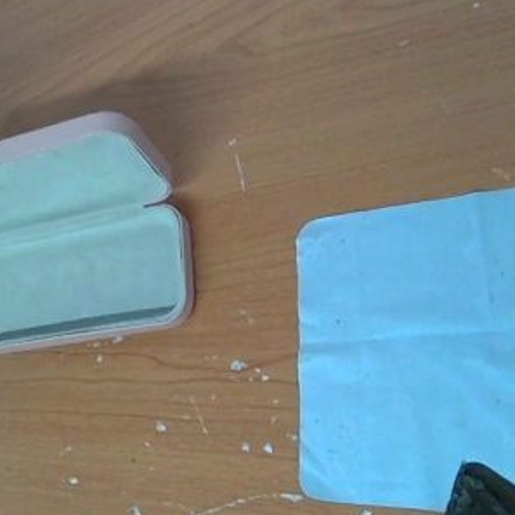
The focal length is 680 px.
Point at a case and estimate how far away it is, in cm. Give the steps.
Pixel: (77, 257)
Edges: (15, 138), (75, 341)
Span in pixels = √((75 − 15)² + (341 − 138)²) = 212 px
Real span ≈ 12.5 cm
Depth = focal length × real span ÷ span in pixels = 680 × 12.5 ÷ 212 = 40.1 cm
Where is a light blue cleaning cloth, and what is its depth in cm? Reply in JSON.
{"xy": [474, 328], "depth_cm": 28.5}
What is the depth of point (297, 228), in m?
0.35
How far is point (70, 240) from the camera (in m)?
0.43
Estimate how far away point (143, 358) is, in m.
0.38
